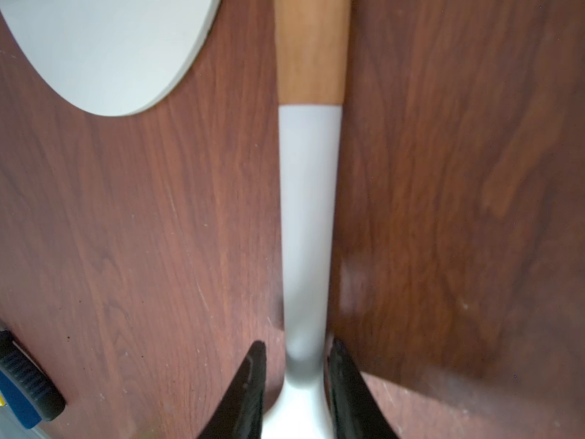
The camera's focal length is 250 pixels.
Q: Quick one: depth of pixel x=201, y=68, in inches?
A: roughly 3.4 inches
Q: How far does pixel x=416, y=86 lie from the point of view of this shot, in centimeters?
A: roughly 6.1 centimeters
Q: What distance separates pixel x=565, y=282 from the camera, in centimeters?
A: roughly 6.0 centimeters
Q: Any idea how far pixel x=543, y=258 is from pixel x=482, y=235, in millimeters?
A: roughly 14 millimeters
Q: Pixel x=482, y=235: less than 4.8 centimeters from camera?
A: no
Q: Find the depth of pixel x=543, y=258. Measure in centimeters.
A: roughly 6.1 centimeters
